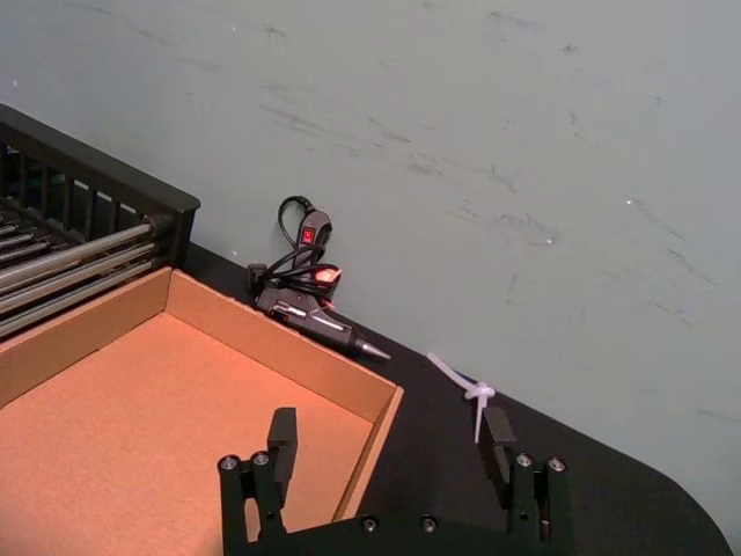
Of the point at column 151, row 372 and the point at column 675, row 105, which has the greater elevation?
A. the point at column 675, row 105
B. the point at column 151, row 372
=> A
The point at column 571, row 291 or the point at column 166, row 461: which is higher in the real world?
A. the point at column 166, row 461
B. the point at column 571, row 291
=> B
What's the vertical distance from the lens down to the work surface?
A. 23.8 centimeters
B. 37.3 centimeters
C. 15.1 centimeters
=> A
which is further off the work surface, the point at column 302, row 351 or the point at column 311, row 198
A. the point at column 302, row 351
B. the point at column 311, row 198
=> B
